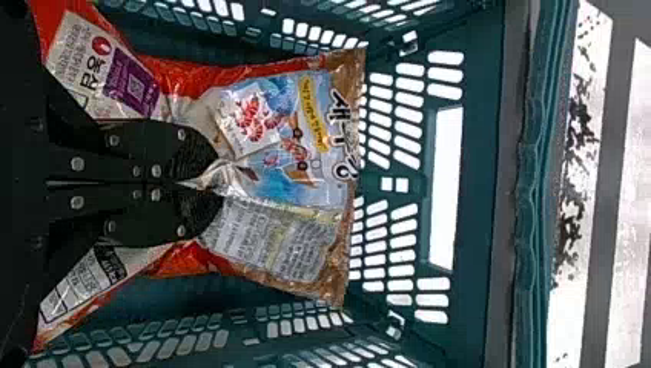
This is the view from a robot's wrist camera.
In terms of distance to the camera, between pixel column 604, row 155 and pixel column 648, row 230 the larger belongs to pixel column 648, row 230.
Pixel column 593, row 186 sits 1.93 m from the camera.
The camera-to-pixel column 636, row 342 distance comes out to 2.24 m.
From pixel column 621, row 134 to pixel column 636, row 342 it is 1.42 m.
